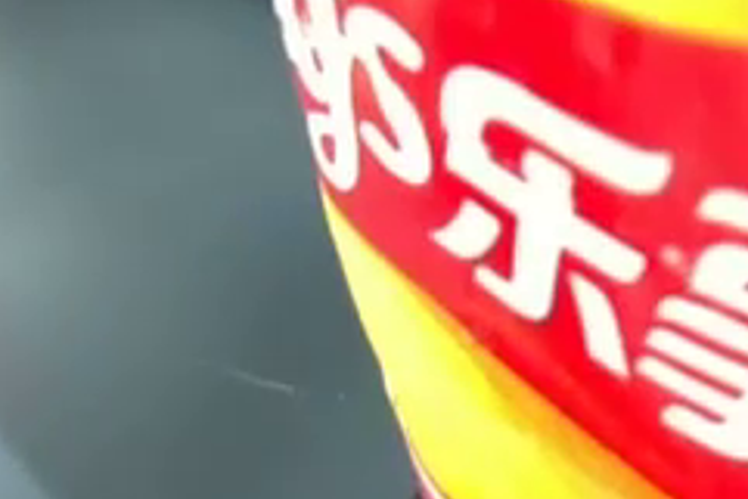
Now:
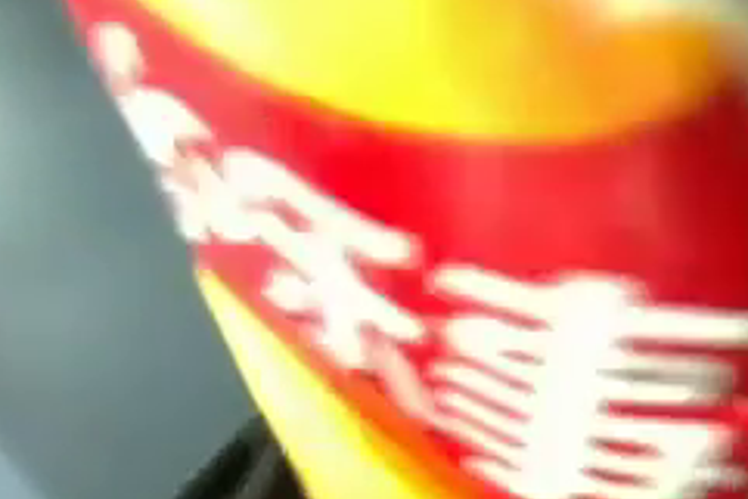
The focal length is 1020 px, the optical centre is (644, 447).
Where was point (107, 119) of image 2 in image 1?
[48, 80]
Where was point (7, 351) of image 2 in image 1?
out of view
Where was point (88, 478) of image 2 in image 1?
[30, 410]
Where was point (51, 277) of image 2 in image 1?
out of view
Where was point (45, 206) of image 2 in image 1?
out of view
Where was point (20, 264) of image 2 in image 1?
out of view
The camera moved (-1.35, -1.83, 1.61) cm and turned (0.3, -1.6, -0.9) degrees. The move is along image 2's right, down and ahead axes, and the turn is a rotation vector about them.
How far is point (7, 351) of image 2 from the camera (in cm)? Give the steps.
In image 1: out of view, so can't triangulate
Depth: about 27.3 cm
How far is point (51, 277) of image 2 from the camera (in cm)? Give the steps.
In image 1: out of view, so can't triangulate
Depth: about 29.2 cm
